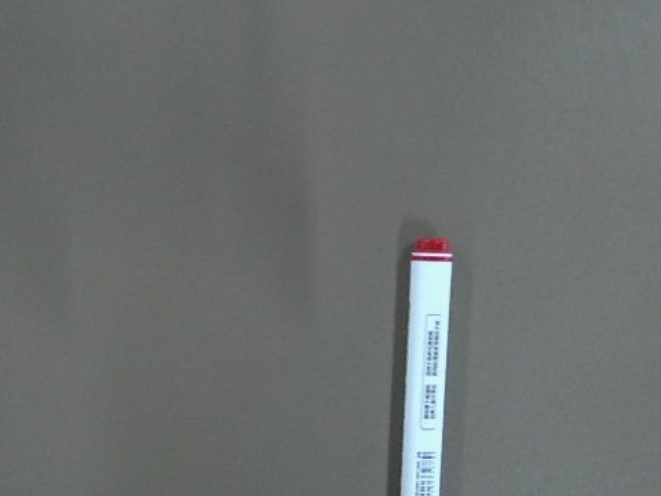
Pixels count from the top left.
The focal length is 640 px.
Taking depth into account, the surface at (303, 204) and the surface at (595, 252) are 12 centimeters apart.
The surface at (529, 404) lies at roughly 26 centimeters from the camera.
The Euclidean distance from the surface at (65, 126) to the surface at (551, 197) measures 19 centimeters.
